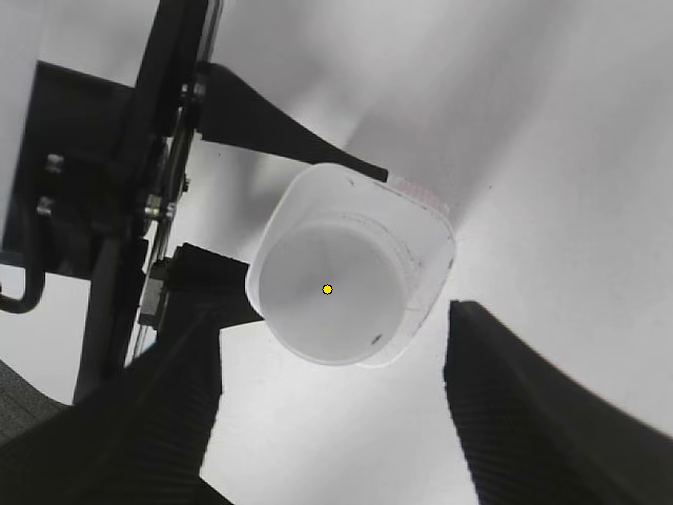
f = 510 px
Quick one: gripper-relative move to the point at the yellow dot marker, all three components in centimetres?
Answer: 0.1 cm to the left / 0.6 cm up / 1.5 cm forward
